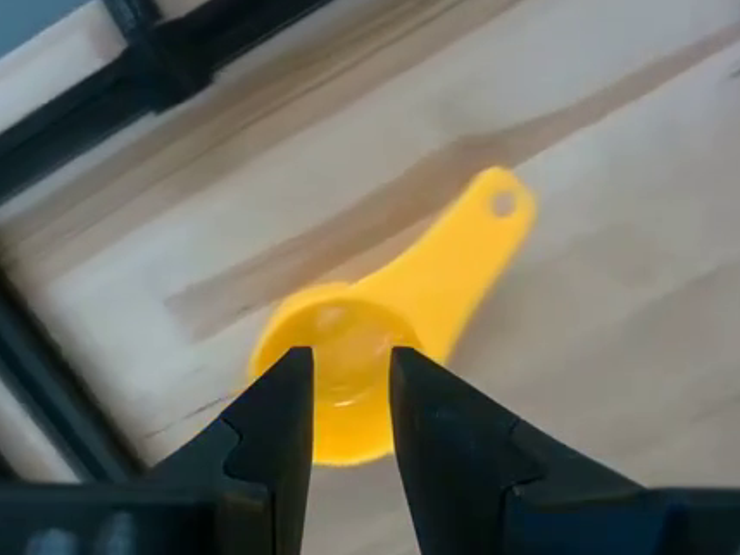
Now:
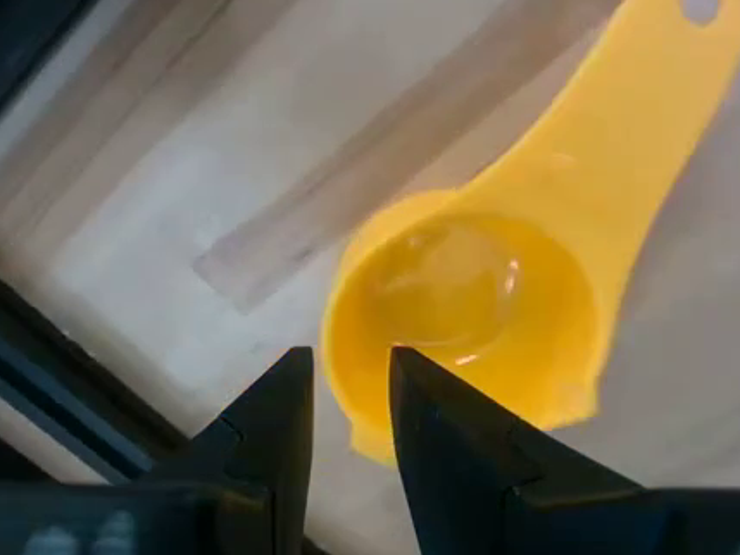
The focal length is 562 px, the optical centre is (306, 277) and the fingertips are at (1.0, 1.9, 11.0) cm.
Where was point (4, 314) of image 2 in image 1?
[12, 311]
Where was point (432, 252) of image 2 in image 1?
[329, 322]
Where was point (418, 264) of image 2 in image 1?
[319, 328]
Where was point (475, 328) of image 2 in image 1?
[352, 383]
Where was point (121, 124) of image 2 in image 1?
[135, 197]
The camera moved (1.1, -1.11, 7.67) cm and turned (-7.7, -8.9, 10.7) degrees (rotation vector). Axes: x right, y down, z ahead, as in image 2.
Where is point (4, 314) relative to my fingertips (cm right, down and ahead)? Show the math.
Same point in image 1: (12, 311)
Lens distortion: small
With the camera's turn undone = (12, 311) rotated by (7.7, 8.9, -10.7) degrees = (120, 278)
Parallax in x = 120 - 4 = 116 px
Pixels from centre = 120 - 306 = -186 px
Depth = (focal length · move right - pixels from centre · move ahead) / parallax = (562 · 1.1 - (-186) · 7.67) / 116 = (618.2 - (-1426.62)) / 116 = 2044.82 / 116 = 17.6 cm
Right of the camera = (x - centre x) · depth / focal length = (4 - 306) · 17.6 / 562 = -9.5 cm
Down from the camera = (y - centre y) · depth / focal length = (314 - 277) · 17.6 / 562 = 1.2 cm
From the fingertips = (right, down, depth) - fingertips = (-9.5, 1.2, 17.6) - (1.0, 1.9, 11.0) = (-10.5, -0.7, 6.6) cm
Between the fingers? no
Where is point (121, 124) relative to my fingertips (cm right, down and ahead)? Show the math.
Same point in image 1: (135, 197)
Lens distortion: small
With the camera's turn undone = (135, 197) rotated by (7.7, 8.9, -10.7) degrees = (205, 148)
Parallax in x = 205 - 121 = 84 px
Pixels from centre = 205 - 306 = -101 px
Depth = (focal length · move right - pixels from centre · move ahead) / parallax = (562 · 1.1 - (-101) · 7.67) / 84 = (618.2 - (-774.67)) / 84 = 1392.87 / 84 = 16.6 cm
Right of the camera = (x - centre x) · depth / focal length = (121 - 306) · 16.6 / 562 = -5.5 cm
Down from the camera = (y - centre y) · depth / focal length = (124 - 277) · 16.6 / 562 = -4.5 cm
From the fingertips = (right, down, depth) - fingertips = (-5.5, -4.5, 16.6) - (1.0, 1.9, 11.0) = (-6.5, -6.4, 5.6) cm
Between the fingers? no
